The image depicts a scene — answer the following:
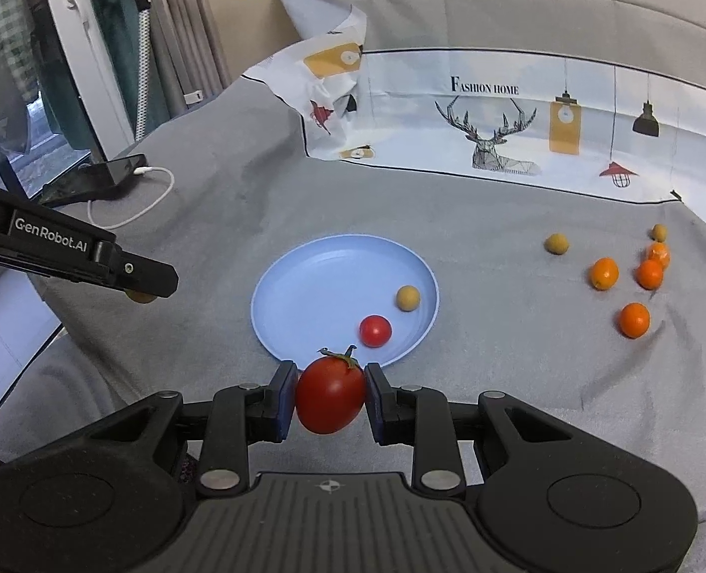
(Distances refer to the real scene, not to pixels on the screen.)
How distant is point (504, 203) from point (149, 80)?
2.746 ft

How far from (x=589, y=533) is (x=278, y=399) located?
0.278 ft

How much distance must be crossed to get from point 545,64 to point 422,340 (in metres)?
0.536

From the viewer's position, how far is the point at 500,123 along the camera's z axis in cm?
61.3

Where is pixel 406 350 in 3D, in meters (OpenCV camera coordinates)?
(0.049, 0.058, 0.338)

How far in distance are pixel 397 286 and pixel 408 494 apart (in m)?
0.362

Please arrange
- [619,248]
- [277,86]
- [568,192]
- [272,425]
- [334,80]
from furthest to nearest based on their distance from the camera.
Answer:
1. [334,80]
2. [277,86]
3. [568,192]
4. [619,248]
5. [272,425]

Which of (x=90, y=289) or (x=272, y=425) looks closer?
(x=272, y=425)

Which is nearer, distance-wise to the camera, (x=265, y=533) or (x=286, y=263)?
(x=265, y=533)

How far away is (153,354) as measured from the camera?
349 mm

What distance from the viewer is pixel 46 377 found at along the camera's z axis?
27.1cm

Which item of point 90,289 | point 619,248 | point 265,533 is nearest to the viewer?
point 265,533

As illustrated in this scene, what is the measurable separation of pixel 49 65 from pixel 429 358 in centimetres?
216.2

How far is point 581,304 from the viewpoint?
366mm

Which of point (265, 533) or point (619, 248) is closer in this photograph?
point (265, 533)

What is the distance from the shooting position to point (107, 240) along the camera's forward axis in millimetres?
123

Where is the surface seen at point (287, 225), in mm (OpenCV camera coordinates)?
(-93, -88, 527)

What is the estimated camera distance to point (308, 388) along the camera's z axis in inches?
4.74

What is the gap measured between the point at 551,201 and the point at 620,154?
0.228 meters

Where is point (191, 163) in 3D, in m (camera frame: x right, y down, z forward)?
(-0.202, -0.156, 0.422)

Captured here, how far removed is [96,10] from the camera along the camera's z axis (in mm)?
631

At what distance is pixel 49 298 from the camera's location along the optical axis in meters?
0.283

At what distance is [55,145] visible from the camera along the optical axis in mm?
1848
